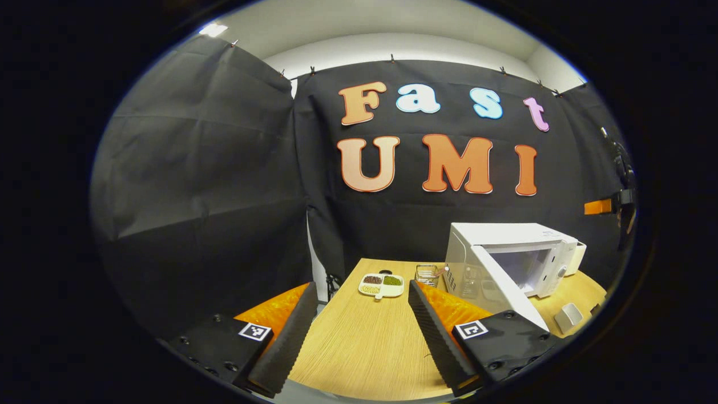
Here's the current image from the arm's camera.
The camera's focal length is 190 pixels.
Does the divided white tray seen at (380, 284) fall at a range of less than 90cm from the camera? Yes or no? Yes
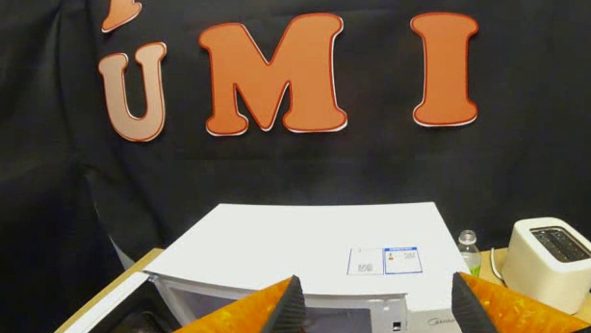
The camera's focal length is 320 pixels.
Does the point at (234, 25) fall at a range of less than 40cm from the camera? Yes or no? No
